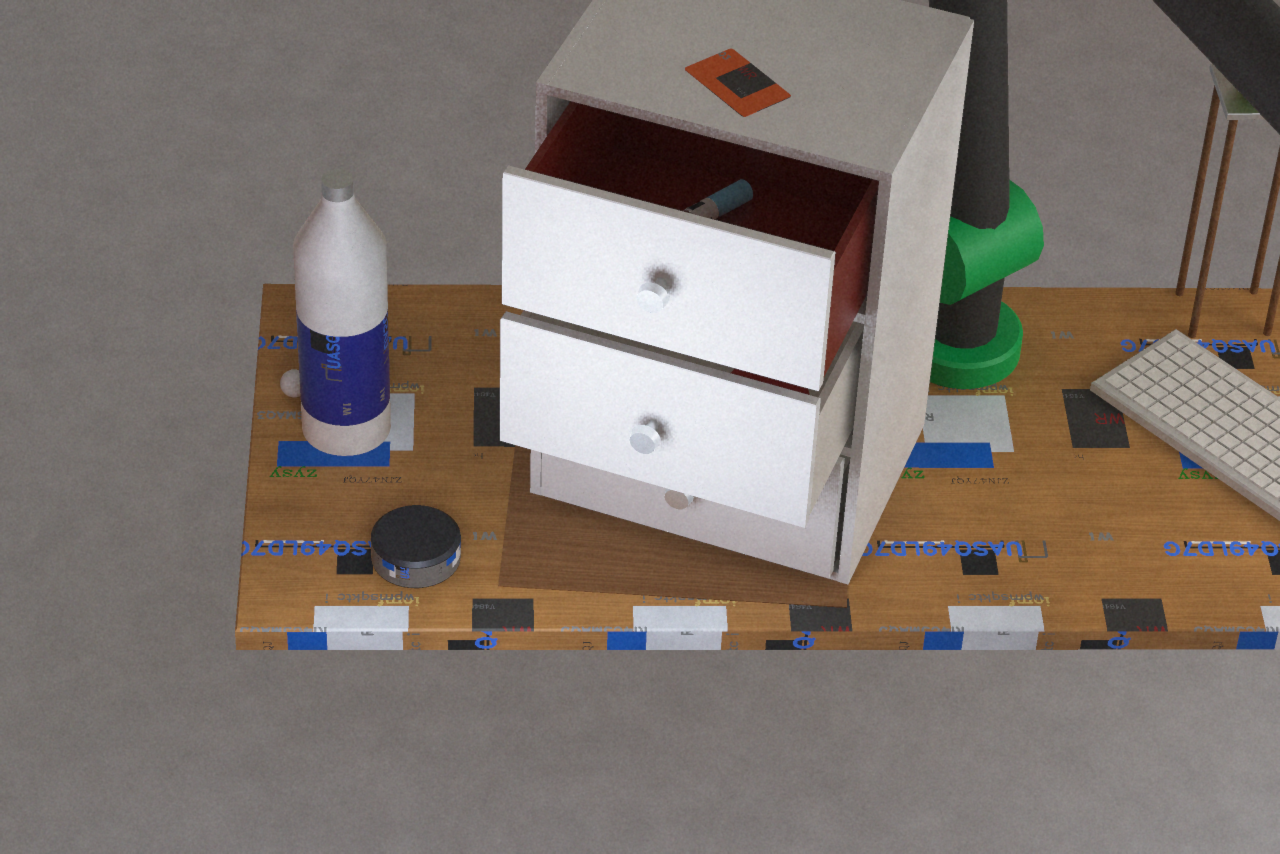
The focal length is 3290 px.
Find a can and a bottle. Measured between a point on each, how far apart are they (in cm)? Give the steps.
Can: at (415, 546), depth ≈ 309.4 cm
Bottle: at (342, 323), depth ≈ 311.9 cm
Difference in the image plane ≈ 22.2 cm
Depth difference = 311.9 - 309.4 = 2.5 cm
Distance = √(difference in the image plane² + depth difference²) = √(22.2² + 2.5²) = 22.3 cm
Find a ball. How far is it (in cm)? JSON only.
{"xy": [291, 383], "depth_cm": 327.6}
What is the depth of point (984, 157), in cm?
318.8
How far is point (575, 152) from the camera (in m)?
2.948
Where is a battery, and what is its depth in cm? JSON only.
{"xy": [723, 201], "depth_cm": 298.0}
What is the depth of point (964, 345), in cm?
332.8
